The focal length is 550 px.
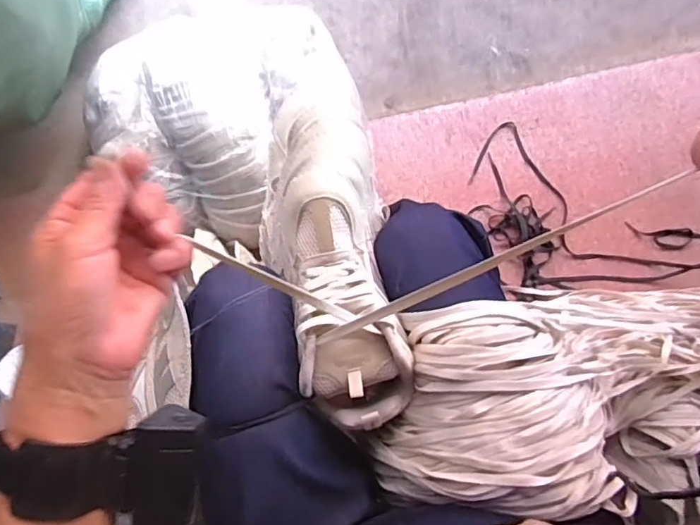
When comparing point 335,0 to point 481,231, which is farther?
point 335,0

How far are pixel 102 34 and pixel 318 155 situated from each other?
0.783 m

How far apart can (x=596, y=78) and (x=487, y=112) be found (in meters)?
0.225

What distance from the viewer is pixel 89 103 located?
87.5 centimetres

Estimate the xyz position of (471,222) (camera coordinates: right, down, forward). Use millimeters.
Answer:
(115, -38, 518)

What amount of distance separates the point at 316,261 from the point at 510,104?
2.316 feet

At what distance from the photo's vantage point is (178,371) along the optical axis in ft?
1.519

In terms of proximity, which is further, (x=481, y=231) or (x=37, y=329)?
(x=481, y=231)

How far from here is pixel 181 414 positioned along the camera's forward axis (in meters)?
0.290

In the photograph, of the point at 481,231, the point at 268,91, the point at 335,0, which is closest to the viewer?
the point at 481,231

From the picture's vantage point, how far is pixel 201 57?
34.54 inches

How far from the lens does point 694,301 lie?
695 mm

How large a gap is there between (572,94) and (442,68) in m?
0.246

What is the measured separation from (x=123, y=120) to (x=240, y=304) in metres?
0.545

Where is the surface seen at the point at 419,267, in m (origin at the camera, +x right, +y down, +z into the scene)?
(0.061, 0.005, 0.483)

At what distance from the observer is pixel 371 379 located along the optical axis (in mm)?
455

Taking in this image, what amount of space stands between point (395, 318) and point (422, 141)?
583 millimetres

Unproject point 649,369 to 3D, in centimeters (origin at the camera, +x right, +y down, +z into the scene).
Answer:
(33.0, 11.9, 60.8)

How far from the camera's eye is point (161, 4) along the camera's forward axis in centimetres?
106.6

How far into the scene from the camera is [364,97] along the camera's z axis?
1.034m

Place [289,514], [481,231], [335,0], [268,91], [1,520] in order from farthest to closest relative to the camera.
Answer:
[335,0]
[268,91]
[481,231]
[289,514]
[1,520]

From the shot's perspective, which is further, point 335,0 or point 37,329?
point 335,0

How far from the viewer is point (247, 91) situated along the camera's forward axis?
847 millimetres
